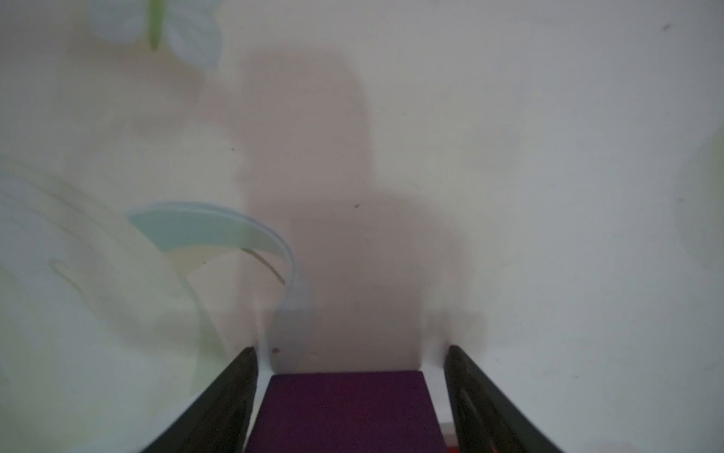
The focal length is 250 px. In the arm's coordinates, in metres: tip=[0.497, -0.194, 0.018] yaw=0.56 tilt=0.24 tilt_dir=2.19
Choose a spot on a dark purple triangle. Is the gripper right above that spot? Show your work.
Dark purple triangle: pixel (344, 412)
Going straight down, the gripper lands at: (354, 352)
Offset right in the image ≈ -0.003 m
Offset up in the image ≈ -0.005 m
Image right, in the arm's axes = (cos(yaw), sin(yaw)) = (cos(0.56), sin(0.56)) = (0.847, 0.531)
Image up, in the arm's axes = (-sin(yaw), cos(yaw)) = (-0.531, 0.847)
Move = offset right × image right + offset up × image up = -0.003 × (0.847, 0.531) + (-0.005) × (-0.531, 0.847) = (0.000, -0.006) m
New position = tip + move = (0.497, -0.194) + (0.000, -0.006) = (0.497, -0.200) m
Length of the move = √(0.000² + (-0.006)²) = 0.006 m
Lined up (within 0.02 m)? 0.006 < 0.02, so yes
